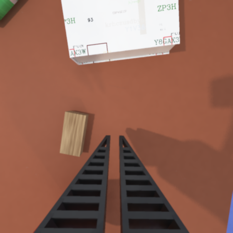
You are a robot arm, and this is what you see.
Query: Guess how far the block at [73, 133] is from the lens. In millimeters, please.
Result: Roughly 161 mm
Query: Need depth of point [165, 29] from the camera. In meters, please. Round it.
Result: Roughly 0.13 m
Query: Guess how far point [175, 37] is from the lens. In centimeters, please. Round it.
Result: Roughly 13 cm
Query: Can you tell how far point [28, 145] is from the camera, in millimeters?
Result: Roughly 180 mm
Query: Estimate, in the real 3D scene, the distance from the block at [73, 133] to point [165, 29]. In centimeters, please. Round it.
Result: Roughly 16 cm
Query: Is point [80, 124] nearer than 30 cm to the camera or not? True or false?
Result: True
